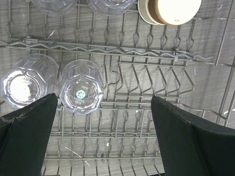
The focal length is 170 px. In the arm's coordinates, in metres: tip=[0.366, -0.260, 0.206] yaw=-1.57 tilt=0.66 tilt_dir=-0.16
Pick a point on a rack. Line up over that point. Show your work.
Rack: at (161, 57)
Going straight down, the gripper lands at: (94, 71)
Offset right in the image ≈ 0.141 m
Offset up in the image ≈ 0.018 m
Image right, in the arm's axes = (cos(yaw), sin(yaw)) = (cos(-1.57), sin(-1.57)) = (0.001, -1.000)
Image up, in the arm's axes = (-sin(yaw), cos(yaw)) = (1.000, 0.001)
Move = offset right × image right + offset up × image up = 0.141 × (0.001, -1.000) + 0.018 × (1.000, 0.001) = (0.018, -0.141) m
Target = tip + move = (0.366, -0.260) + (0.018, -0.141) = (0.384, -0.401) m
Length of the move = √(0.018² + (-0.141)²) = 0.142 m
Lined up already (within 0.02 m)? 0.142 ≥ 0.02, so no
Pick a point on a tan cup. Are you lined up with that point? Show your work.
Tan cup: at (172, 0)
Going straight down, the gripper lands at: (94, 71)
Offset right in the image ≈ 0.105 m
Offset up in the image ≈ 0.107 m
Image right, in the arm's axes = (cos(yaw), sin(yaw)) = (cos(-1.57), sin(-1.57)) = (0.001, -1.000)
Image up, in the arm's axes = (-sin(yaw), cos(yaw)) = (1.000, 0.001)
Move = offset right × image right + offset up × image up = 0.105 × (0.001, -1.000) + 0.107 × (1.000, 0.001) = (0.107, -0.105) m
Target = tip + move = (0.366, -0.260) + (0.107, -0.105) = (0.473, -0.365) m
Length of the move = √(0.107² + (-0.105)²) = 0.150 m
Lined up (within 0.02 m)? 0.150 ≥ 0.02, so no
